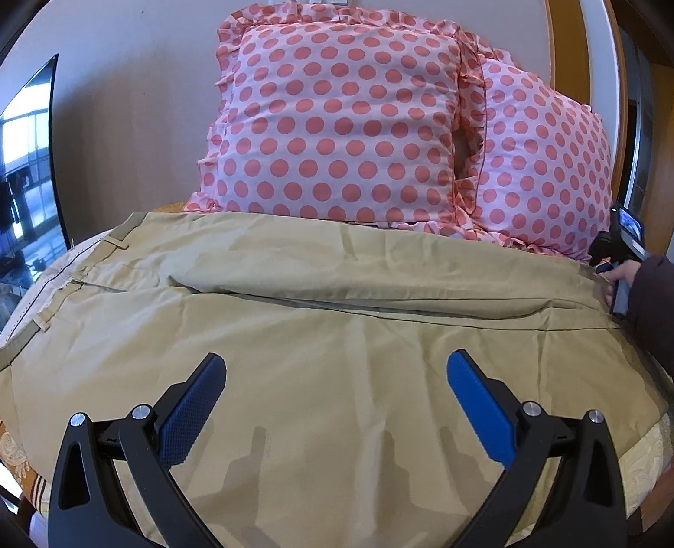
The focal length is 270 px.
In terms of depth, which comes first from the camera: the point at (542, 293) or the point at (406, 86)? The point at (542, 293).
Estimate how far the point at (179, 268) lies from the point at (498, 301) in the physical scene. I need it in inches. Approximately 12.1 in.
Range to the point at (441, 59) in inches? Approximately 12.7 in.
I need to know which is nearer the camera, the point at (384, 393) or the point at (179, 268). The point at (384, 393).
What is the depth value of the point at (493, 465) in inches? Approximately 4.1 in.
What is the direct line distance between the point at (441, 59) and the point at (406, 86) in inches? Approximately 4.0 in.
